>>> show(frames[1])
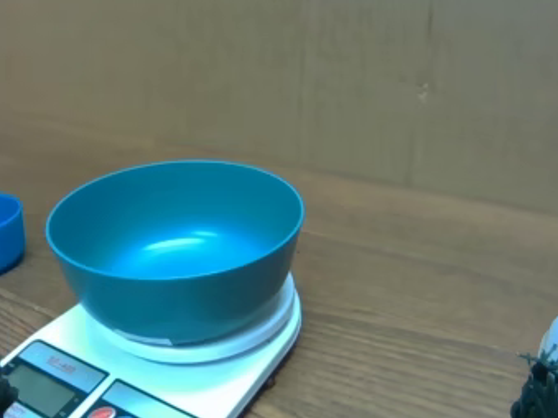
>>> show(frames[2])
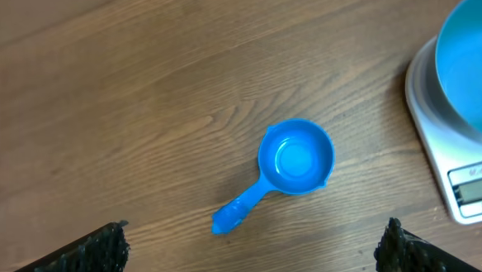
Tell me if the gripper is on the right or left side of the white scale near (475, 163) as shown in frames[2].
Left

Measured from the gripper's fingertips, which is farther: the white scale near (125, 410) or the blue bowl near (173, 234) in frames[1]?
The blue bowl

